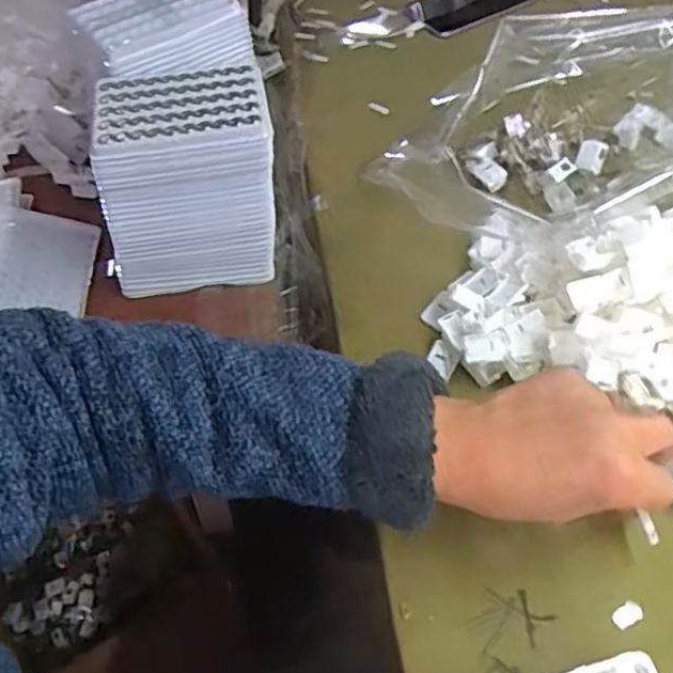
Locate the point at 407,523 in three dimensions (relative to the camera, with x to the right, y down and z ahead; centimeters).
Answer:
(3.6, 9.5, 36.8)

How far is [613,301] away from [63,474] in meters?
0.34

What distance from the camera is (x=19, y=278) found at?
0.59 m

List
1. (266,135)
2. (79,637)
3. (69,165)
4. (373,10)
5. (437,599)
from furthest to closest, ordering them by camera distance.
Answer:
(79,637)
(373,10)
(69,165)
(266,135)
(437,599)

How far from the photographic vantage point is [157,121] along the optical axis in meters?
0.51

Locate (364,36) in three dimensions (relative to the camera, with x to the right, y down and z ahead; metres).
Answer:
(0.031, -0.326, 0.775)

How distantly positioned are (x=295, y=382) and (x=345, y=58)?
485 mm

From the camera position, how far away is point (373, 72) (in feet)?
2.41

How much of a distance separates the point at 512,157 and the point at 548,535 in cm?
32.0

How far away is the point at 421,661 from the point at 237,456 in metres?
0.14

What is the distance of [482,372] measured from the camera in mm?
477

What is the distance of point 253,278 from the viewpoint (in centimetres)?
60.1

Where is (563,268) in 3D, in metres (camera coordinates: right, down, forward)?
(0.155, -0.047, 0.497)

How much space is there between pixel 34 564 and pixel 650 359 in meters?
0.96

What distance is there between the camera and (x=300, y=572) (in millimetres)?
1045

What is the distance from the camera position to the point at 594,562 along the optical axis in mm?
412

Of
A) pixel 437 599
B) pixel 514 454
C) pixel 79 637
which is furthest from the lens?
pixel 79 637

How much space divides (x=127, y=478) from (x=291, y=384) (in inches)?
3.97

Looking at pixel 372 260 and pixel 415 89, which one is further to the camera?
pixel 415 89

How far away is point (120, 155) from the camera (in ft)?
1.62

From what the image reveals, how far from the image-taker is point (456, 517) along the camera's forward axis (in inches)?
16.81

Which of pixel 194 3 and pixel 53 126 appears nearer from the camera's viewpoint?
pixel 194 3
